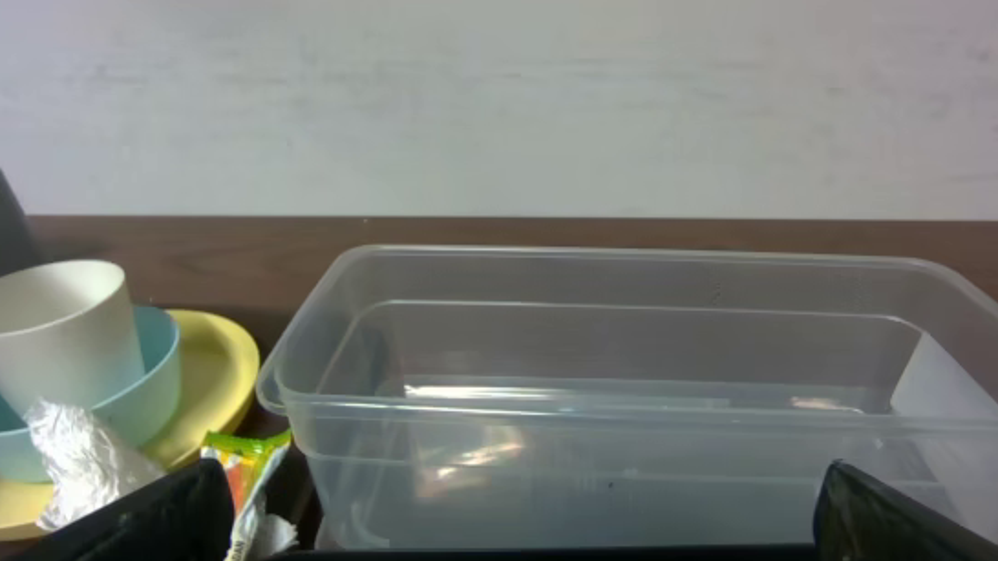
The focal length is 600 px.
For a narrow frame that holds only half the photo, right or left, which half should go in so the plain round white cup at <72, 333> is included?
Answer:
Left.
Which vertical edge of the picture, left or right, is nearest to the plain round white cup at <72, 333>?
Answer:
Left.
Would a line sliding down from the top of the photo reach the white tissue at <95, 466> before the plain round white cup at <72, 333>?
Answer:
No.
